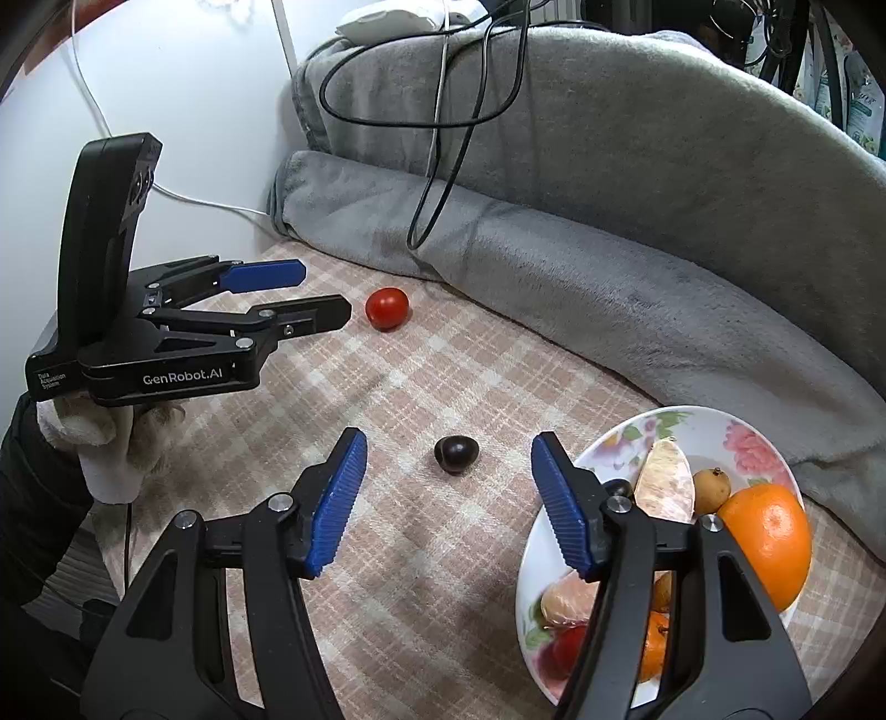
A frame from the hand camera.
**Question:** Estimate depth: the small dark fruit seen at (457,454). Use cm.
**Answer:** 17.7 cm

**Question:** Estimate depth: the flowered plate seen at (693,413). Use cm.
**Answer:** 15.2 cm

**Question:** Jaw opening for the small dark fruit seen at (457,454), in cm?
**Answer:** 2.4 cm

